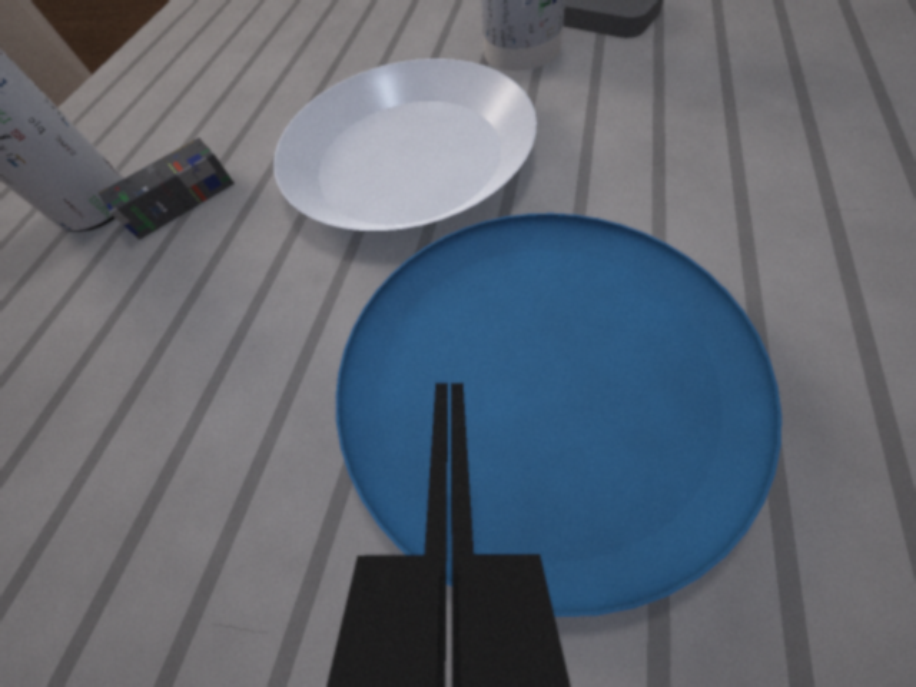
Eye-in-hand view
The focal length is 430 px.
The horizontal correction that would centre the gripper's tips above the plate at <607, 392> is 47 mm.
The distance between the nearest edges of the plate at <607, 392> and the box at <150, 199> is 159 mm.
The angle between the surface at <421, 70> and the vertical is 48°.
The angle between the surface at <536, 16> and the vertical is 0°.
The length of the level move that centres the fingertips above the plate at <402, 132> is 200 mm.
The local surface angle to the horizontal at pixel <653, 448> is 0°.
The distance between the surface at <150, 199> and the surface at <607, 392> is 292 mm.
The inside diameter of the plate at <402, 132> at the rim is 163 mm.
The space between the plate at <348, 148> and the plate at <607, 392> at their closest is 8 mm.
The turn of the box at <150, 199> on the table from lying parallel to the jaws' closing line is 40°.
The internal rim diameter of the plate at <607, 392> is 180 mm.
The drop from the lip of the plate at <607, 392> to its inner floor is 11 mm.
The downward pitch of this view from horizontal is 60°.
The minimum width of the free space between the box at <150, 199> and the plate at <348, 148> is 39 mm.
